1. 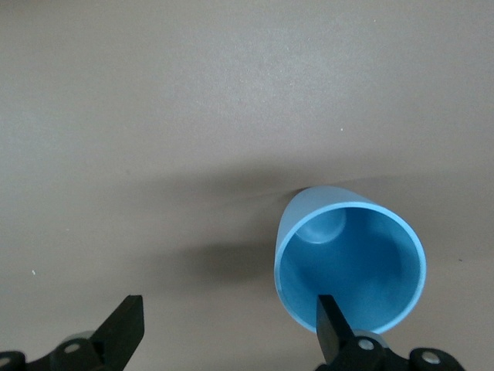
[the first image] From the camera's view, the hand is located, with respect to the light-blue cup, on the left.
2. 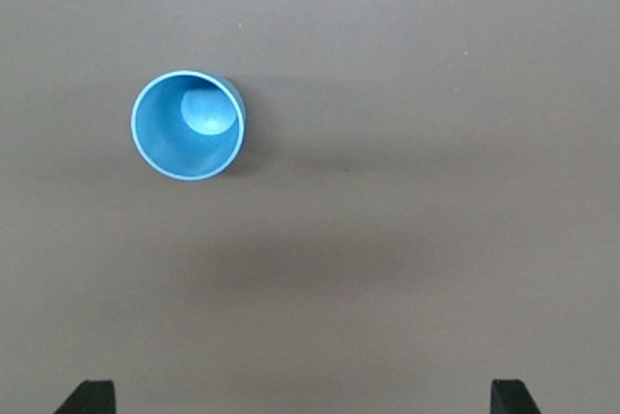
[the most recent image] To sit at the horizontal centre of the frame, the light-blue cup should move right.
